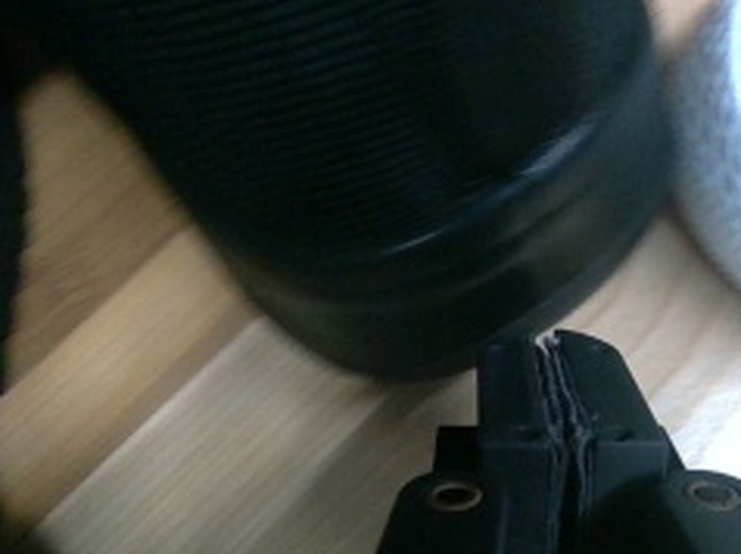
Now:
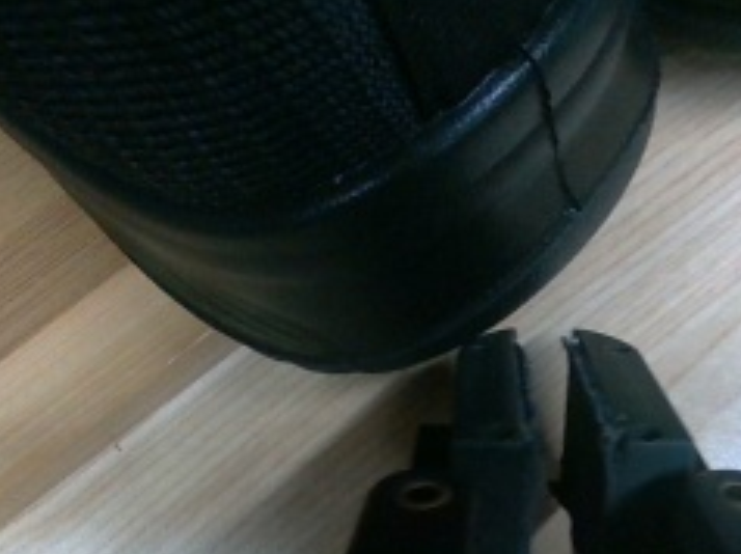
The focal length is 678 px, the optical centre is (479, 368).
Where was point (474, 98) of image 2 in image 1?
moved
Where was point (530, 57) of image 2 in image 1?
moved
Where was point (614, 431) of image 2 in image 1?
on the gripper
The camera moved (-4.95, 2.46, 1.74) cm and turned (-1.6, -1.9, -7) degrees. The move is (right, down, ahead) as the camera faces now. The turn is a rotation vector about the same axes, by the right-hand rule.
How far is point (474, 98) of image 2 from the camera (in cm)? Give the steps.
Same point in image 1: it moved, so can't triangulate
Depth ≈ 7.2 cm
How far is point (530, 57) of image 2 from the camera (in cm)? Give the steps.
Same point in image 1: it moved, so can't triangulate
Depth ≈ 7.2 cm
